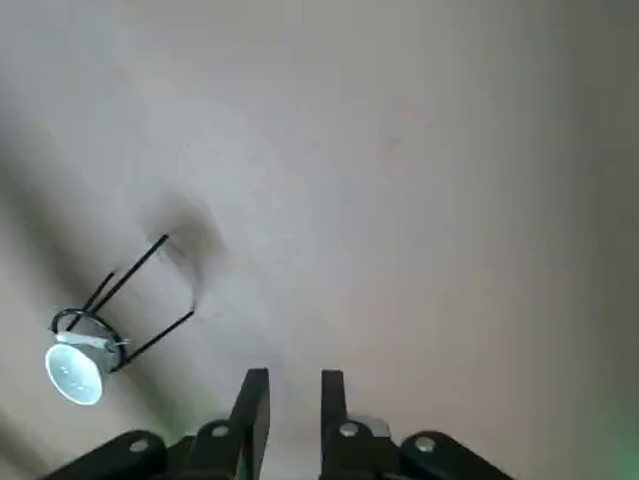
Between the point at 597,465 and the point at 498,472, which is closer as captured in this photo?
the point at 498,472

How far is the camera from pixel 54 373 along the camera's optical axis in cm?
44.4

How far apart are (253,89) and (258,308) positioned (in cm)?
25.4

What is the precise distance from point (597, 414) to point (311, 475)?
399 millimetres

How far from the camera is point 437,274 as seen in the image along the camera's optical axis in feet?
1.51

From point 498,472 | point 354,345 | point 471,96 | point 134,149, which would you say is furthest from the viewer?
point 354,345

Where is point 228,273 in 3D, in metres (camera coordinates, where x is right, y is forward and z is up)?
(-0.105, 0.525, -0.038)

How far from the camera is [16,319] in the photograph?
2.171 ft

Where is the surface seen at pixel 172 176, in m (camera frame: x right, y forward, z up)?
(-0.156, 0.479, 0.068)

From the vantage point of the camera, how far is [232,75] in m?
0.41

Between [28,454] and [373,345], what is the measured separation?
74.8cm

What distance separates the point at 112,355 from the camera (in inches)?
17.34

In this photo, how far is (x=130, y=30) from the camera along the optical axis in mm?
413

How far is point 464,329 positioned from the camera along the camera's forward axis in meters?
0.49

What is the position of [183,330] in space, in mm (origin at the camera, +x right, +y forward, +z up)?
(-177, 588, -117)

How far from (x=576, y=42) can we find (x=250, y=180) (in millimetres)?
306

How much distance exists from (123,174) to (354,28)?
291mm

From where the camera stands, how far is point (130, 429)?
2.389 feet

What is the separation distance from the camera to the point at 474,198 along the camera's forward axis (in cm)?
41.4

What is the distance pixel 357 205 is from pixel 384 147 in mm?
65

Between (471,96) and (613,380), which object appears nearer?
(471,96)

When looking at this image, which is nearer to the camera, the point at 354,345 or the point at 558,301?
the point at 558,301

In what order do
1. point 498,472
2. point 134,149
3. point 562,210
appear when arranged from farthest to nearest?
1. point 134,149
2. point 562,210
3. point 498,472
